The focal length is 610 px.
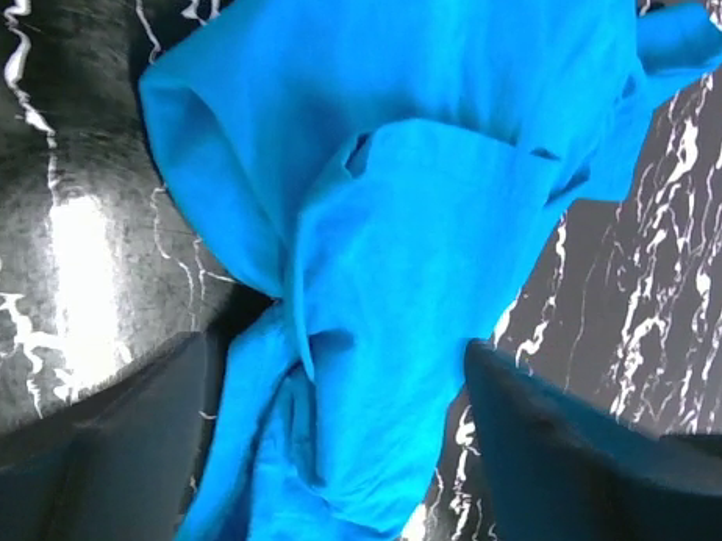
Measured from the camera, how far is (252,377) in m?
0.258

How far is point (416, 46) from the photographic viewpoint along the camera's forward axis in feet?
0.731

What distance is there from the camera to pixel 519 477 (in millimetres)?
103

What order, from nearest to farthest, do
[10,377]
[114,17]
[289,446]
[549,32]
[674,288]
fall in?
[114,17]
[10,377]
[549,32]
[289,446]
[674,288]

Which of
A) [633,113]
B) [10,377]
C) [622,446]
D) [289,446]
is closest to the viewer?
[622,446]

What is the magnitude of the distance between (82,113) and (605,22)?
22.9 cm

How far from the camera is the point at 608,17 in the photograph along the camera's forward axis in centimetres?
28.1

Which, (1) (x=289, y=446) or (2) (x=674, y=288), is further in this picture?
(2) (x=674, y=288)

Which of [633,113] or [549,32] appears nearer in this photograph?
[549,32]

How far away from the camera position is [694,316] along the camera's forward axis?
526mm

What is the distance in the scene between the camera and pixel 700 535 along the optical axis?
5.2cm

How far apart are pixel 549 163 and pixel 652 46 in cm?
14.0

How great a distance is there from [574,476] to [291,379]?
207 mm

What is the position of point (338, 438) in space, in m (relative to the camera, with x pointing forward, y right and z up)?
(0.257, -0.010, -0.071)

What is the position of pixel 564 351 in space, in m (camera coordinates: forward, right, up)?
(0.425, 0.141, -0.056)

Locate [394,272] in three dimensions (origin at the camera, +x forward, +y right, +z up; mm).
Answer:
(241, 13, -1)

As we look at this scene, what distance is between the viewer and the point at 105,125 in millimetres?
205

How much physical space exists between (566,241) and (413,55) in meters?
0.201

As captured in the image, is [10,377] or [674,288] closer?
[10,377]

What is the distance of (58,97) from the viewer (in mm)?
193

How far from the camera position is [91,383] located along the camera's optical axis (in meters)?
0.234

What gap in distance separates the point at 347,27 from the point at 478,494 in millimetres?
340

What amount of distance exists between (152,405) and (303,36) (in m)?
0.137
